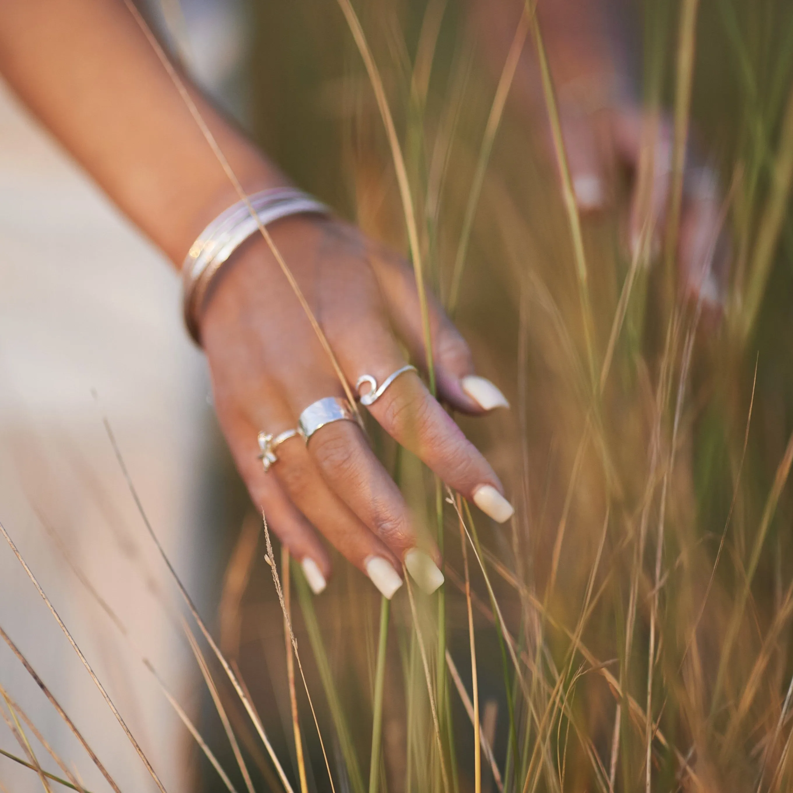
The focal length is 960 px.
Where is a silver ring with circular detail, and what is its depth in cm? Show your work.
Position in the image: (373, 384)
Opposite edges: (361, 395), (414, 366)
Size in pixels = √((414 − 361)² + (395 − 366)²) = 60 px
Physical size ≈ 2.1 cm
Depth = focal length × physical size ÷ size in pixels = 960 × 2.1 ÷ 60 = 33.6 cm
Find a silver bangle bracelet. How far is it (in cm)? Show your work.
Position in the image: (232, 239)
Opposite edges: (183, 292), (292, 187)
Size in pixels = √((292 − 183)² + (292 − 187)²) = 151 px
Physical size ≈ 5.9 cm
Depth = focal length × physical size ÷ size in pixels = 960 × 5.9 ÷ 151 = 37.5 cm
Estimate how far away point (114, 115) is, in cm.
39.7
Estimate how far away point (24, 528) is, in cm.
46.4
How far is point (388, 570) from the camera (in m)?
0.33
